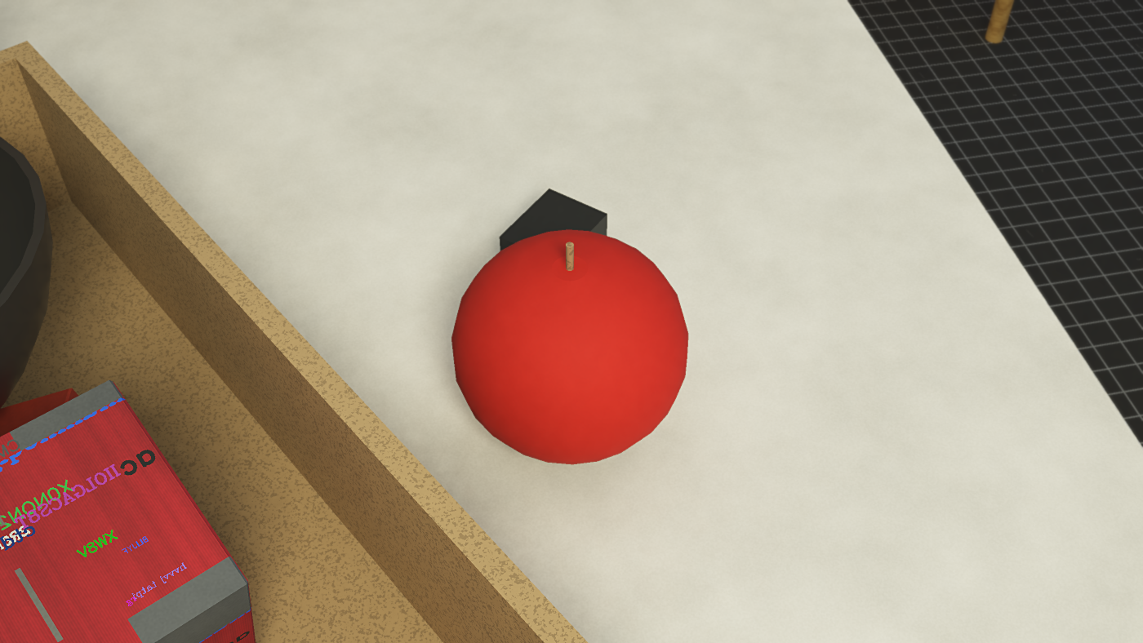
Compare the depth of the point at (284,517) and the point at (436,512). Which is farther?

the point at (284,517)

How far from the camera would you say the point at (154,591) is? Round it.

11 inches

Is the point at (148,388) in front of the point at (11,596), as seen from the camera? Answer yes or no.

no

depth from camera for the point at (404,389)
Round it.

18 inches

